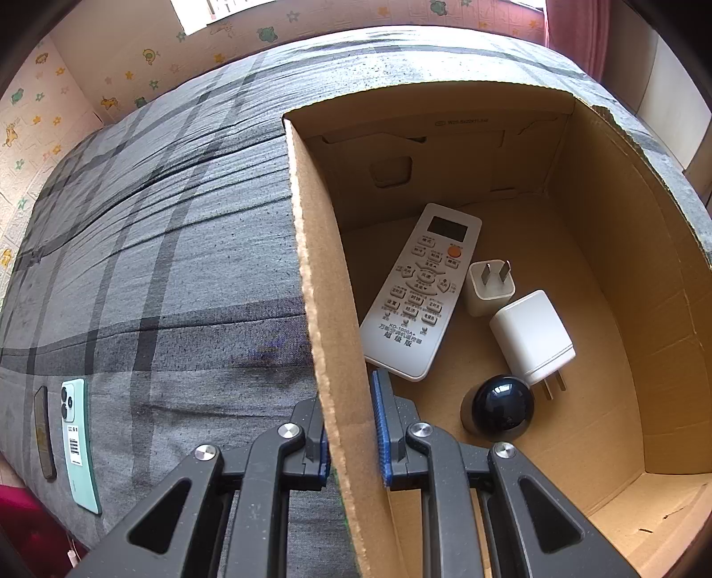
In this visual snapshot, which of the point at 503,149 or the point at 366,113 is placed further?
the point at 503,149

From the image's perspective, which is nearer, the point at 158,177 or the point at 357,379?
the point at 357,379

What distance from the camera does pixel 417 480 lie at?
0.065 m

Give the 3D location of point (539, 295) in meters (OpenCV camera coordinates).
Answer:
(0.118, -0.008, 0.144)

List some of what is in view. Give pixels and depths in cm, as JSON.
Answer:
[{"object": "dark ball", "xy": [500, 408], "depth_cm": 11.5}, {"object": "bedspread", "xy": [177, 266], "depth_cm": 23.1}, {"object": "remote", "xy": [418, 293], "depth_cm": 16.4}]

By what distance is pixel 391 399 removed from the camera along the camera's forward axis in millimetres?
95

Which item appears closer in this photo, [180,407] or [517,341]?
[517,341]

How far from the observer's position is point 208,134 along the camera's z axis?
0.342 meters

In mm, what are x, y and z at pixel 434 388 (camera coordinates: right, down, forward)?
(51, 50, 158)

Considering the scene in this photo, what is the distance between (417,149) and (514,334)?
0.132 m

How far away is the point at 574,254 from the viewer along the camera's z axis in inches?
6.85

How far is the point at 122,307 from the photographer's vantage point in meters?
0.221

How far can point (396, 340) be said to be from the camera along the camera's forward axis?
0.152 meters

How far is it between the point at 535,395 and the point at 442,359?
7.1cm

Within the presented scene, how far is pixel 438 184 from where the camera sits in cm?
18.7

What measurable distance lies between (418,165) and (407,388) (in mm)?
149

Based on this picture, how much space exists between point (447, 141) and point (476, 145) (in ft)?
0.082

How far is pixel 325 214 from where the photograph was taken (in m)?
0.120
